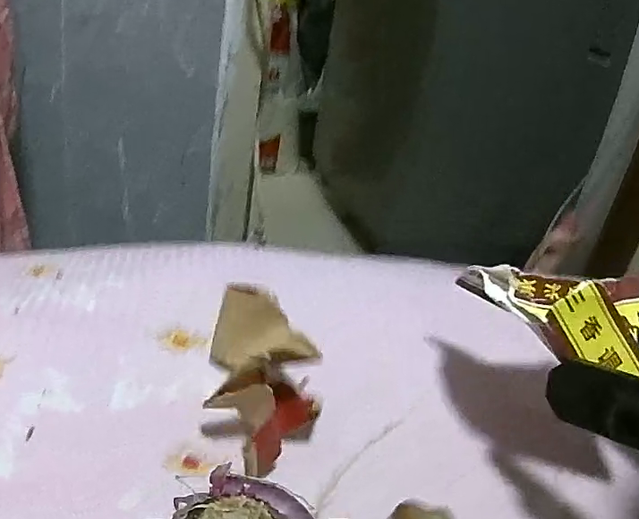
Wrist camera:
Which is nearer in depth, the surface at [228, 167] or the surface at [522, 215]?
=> It looks like the surface at [228, 167] is nearer.
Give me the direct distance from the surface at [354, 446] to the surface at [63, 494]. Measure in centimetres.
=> My estimate is 8.9 centimetres.
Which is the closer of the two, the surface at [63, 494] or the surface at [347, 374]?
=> The surface at [63, 494] is closer to the camera.
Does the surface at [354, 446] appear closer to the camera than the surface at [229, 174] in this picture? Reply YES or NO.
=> YES
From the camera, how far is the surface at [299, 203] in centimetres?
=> It's about 141.9 centimetres away.
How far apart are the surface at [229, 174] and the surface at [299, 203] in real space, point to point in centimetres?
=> It's about 81.1 centimetres.
